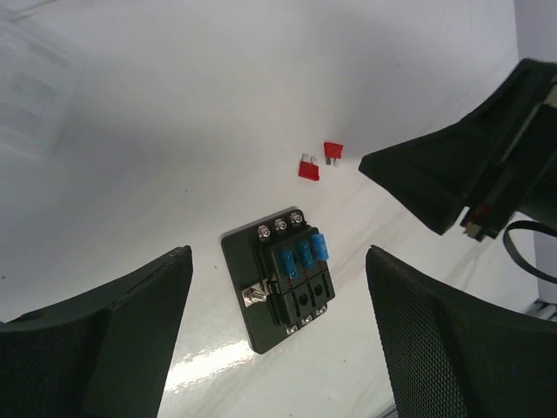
Prompt: Pixel (473,250) further away than pixel (307,174)? Write 1 for yes and 0 for no.
Response: 1

Prompt: Could you tell me how far apart pixel (433,168) and pixel (473,250) really are, in inches?
Response: ~10.9 in

Prompt: how far away is pixel (513,205) from pixel (128,108)
Measure in inches.
Response: ~8.7 in

Prompt: Judging from the image, how far is pixel (151,195) from pixel (355,21), in inches?
Response: ~9.9 in

Prompt: Say the depth of pixel (355,21). Measure in inches.
Response: ~12.5 in

Prompt: How much distance separates the camera from pixel (433,168), in inches?
Response: ~8.4 in

